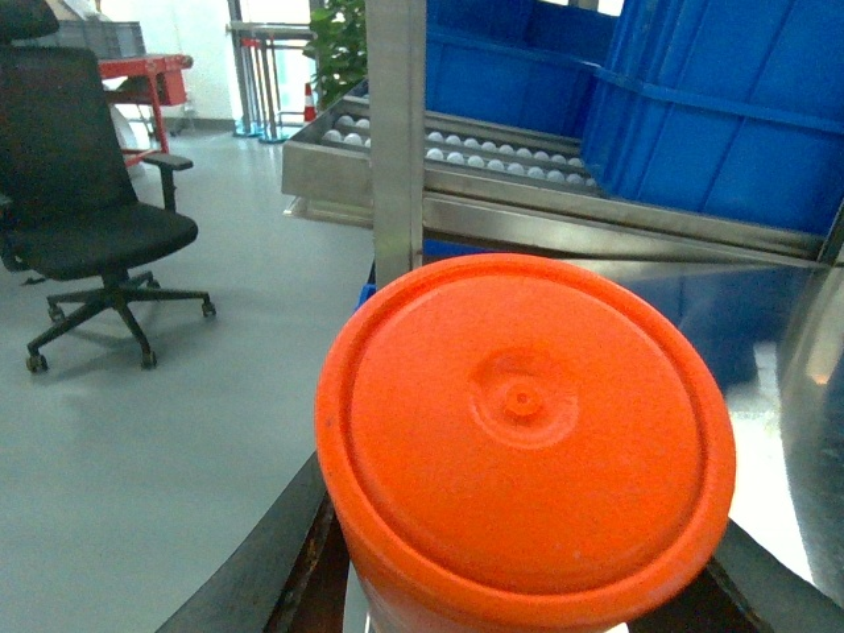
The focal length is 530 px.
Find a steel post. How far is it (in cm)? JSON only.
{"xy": [394, 139], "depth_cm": 64.2}
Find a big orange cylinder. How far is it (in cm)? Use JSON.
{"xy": [521, 442], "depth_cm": 6.3}
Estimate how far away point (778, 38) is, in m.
0.665
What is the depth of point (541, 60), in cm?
106.7
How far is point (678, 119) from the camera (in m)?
0.720
